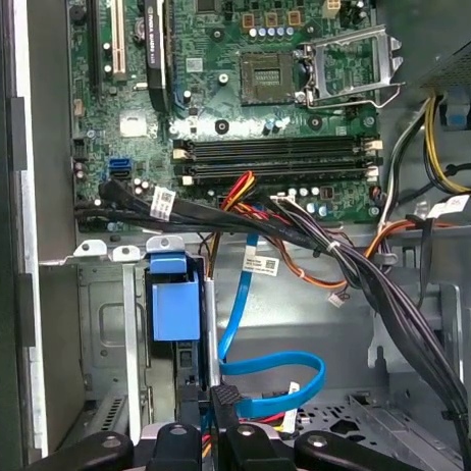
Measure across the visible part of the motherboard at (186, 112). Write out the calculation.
Actual size ~ 24.2 cm
Endpoints: (72, 112), (376, 112)
Apparent size = 376 - 72 = 304 px
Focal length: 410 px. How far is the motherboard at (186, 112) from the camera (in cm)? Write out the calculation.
Distance from the camera = focal length * actual size / apparent size = 410 * 24.2 / 304 = 32.6 cm
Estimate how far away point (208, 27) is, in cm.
32.4
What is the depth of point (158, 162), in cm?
32.0
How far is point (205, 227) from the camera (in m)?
0.259
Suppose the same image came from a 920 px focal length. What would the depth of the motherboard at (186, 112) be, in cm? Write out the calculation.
Distance from the camera = focal length * actual size / apparent size = 920 * 24.2 / 304 = 73.2 cm
